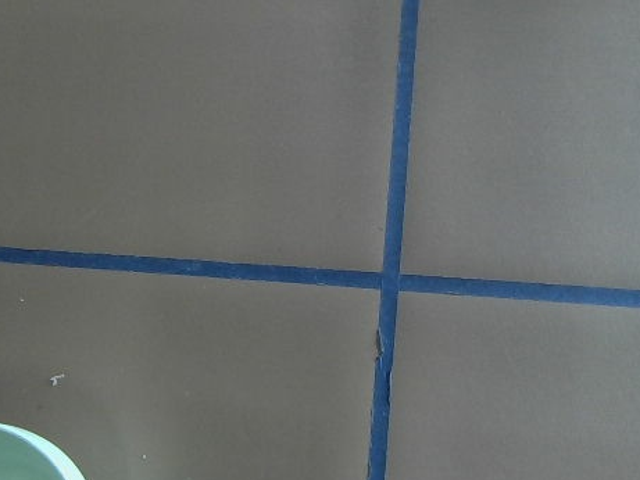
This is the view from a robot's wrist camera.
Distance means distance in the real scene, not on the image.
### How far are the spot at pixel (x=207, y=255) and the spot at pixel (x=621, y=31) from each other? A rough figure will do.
278 millimeters

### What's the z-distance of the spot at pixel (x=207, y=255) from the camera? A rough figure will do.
389 millimeters

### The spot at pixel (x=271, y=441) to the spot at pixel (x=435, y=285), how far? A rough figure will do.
133 millimeters

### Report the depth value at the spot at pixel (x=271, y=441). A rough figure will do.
369 millimeters

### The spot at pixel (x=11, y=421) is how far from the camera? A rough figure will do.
384 millimeters

